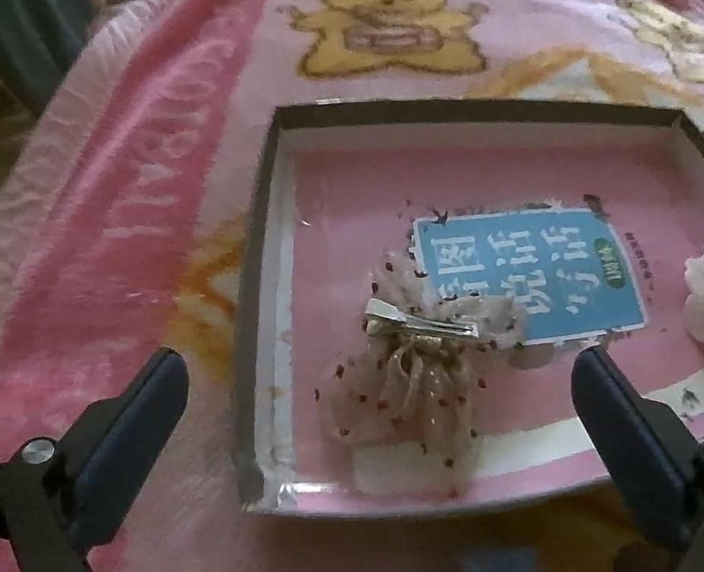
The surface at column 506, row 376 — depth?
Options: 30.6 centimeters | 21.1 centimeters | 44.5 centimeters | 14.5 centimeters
21.1 centimeters
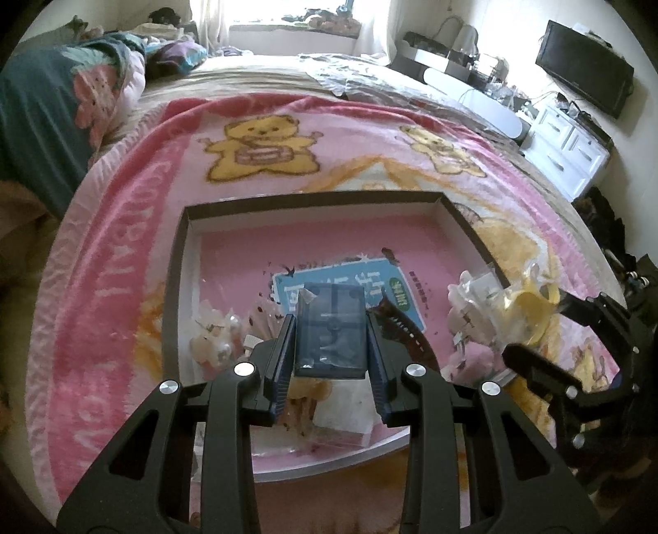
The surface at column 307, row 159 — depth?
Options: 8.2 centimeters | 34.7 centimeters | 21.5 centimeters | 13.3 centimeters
34.7 centimeters
